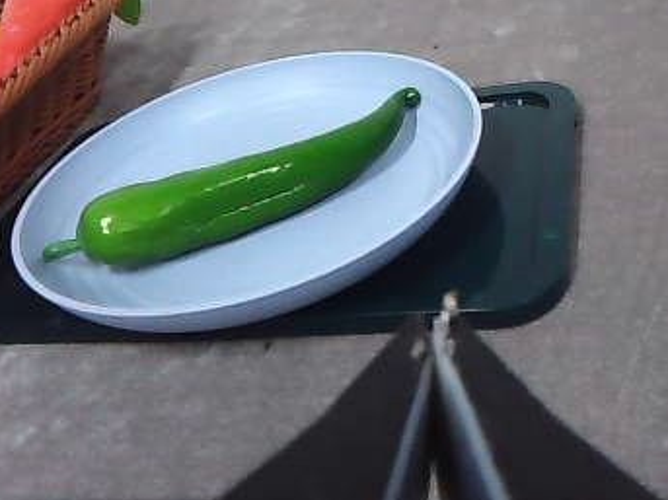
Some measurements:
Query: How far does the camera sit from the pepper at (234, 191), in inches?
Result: The camera is 14.2 inches from the pepper at (234, 191).
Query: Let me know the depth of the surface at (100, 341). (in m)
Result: The surface at (100, 341) sits about 0.358 meters away.
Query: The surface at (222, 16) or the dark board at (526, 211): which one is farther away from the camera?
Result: I think the surface at (222, 16).
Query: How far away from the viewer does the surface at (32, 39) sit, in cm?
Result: About 47.2 centimeters.
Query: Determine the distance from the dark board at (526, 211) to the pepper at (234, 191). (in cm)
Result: About 11.8 centimeters.
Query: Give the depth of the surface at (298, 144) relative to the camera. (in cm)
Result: About 37.0 centimeters from the camera.
